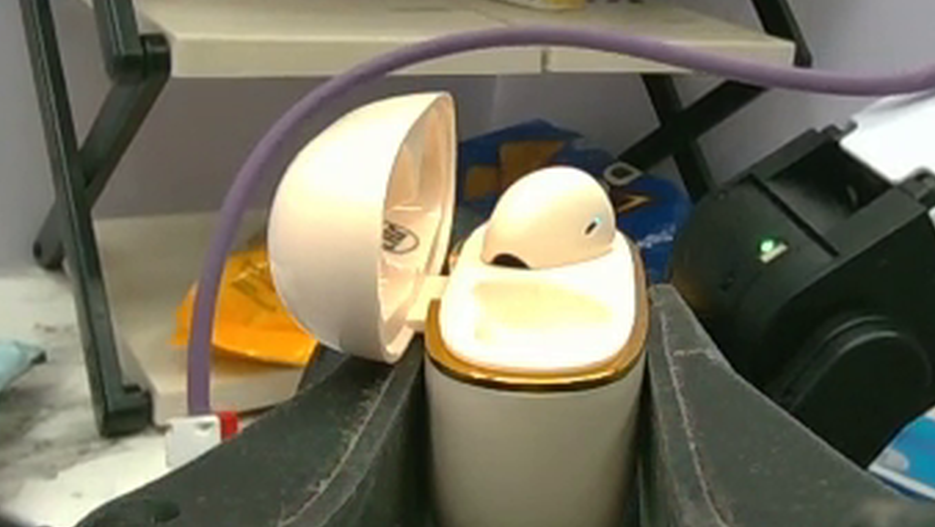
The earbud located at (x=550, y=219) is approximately 15 millimeters in width.
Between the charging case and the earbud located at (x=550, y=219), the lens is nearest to the charging case.
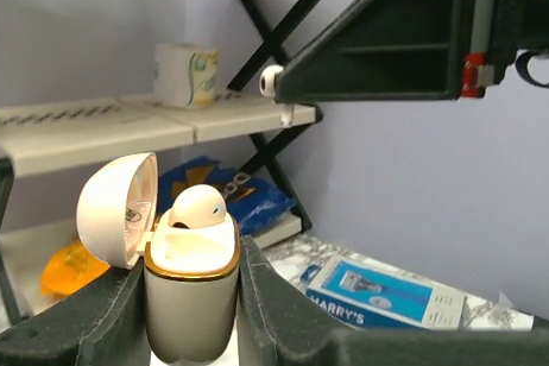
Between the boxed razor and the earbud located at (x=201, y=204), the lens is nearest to the earbud.
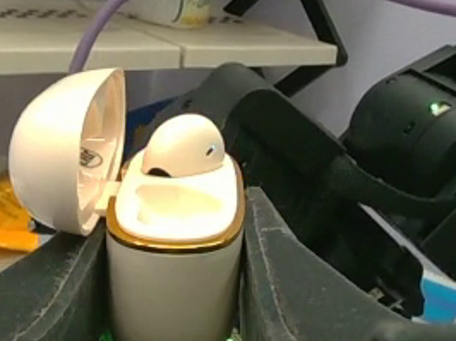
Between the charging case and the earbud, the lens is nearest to the charging case.
